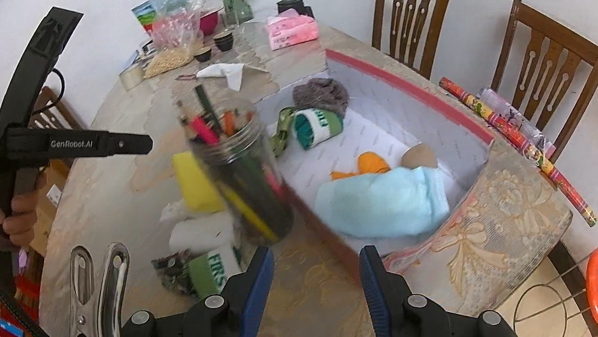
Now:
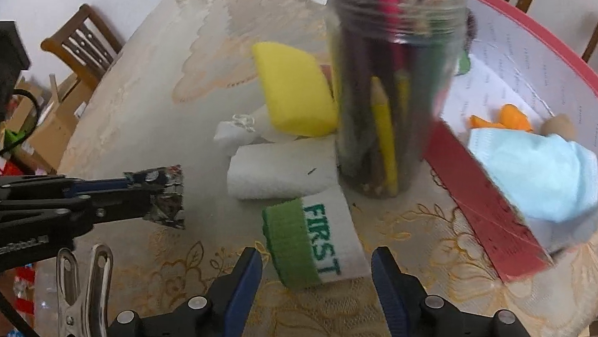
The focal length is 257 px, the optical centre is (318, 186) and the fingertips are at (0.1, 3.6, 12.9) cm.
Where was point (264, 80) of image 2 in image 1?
[180, 180]
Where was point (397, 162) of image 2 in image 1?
[264, 222]
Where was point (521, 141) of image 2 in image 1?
[360, 183]
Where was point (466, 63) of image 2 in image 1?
[337, 126]
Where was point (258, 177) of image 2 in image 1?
[187, 243]
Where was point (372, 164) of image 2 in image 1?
[249, 226]
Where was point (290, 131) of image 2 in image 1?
[204, 210]
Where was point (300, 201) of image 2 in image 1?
[207, 254]
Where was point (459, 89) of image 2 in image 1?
[331, 150]
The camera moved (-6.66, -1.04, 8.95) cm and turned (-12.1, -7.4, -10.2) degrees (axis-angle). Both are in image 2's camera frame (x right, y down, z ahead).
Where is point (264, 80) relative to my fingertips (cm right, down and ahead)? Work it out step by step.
Same point in image 1: (180, 180)
Lens distortion: too large to triangulate
Estimated depth ≈ 14.8 cm
Right of the camera ≈ -3.3 cm
Down from the camera ≈ -6.6 cm
Offset = (right, down, depth) - fingertips = (-3.3, -6.6, 14.8) - (0.1, 3.6, 12.9) = (-3.4, -10.2, 1.9) cm
Would closing now pinch that exact spot? no
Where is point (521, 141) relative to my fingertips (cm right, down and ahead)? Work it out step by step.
Same point in image 1: (360, 183)
Lens distortion: too large to triangulate
Estimated depth ≈ 13.4 cm
Right of the camera ≈ 14.0 cm
Down from the camera ≈ -3.1 cm
Offset = (right, down, depth) - fingertips = (14.0, -3.1, 13.4) - (0.1, 3.6, 12.9) = (13.9, -6.7, 0.5) cm
Would closing now pinch that exact spot? no
